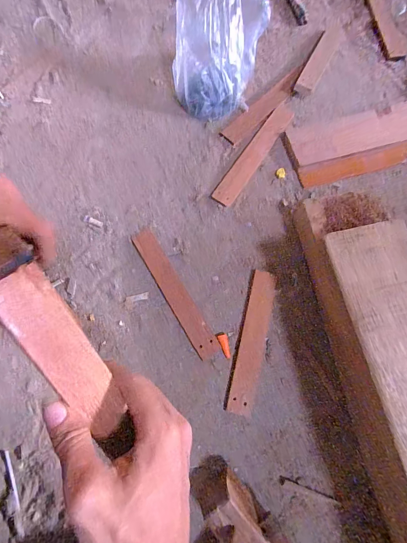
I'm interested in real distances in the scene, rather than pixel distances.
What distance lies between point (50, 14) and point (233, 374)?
34.77 inches

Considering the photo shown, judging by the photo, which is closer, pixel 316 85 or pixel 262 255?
pixel 262 255

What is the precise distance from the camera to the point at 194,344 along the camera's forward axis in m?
0.462

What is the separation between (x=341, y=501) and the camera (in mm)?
400

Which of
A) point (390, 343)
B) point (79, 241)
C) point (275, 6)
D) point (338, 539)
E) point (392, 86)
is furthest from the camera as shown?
point (275, 6)

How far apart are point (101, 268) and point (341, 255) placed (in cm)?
36.4

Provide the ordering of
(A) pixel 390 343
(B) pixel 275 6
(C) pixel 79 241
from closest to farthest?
(A) pixel 390 343 < (C) pixel 79 241 < (B) pixel 275 6

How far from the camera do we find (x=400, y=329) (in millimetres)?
346

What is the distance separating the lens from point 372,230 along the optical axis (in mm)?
379

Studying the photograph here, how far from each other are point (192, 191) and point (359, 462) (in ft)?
1.600

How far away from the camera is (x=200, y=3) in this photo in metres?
0.516

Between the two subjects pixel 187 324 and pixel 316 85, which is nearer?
pixel 187 324

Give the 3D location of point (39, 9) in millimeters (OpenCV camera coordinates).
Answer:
(-383, -612, 721)

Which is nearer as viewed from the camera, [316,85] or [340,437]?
[340,437]

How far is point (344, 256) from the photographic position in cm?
37.0

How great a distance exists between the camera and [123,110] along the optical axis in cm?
64.8

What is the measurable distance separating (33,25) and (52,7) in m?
0.060

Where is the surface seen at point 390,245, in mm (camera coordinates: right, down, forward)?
(234, -33, 375)

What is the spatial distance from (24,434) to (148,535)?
1.164ft

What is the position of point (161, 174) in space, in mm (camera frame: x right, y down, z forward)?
(-81, -185, 582)

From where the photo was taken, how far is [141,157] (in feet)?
1.954

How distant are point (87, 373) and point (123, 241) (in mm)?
333

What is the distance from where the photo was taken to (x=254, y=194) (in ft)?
1.777
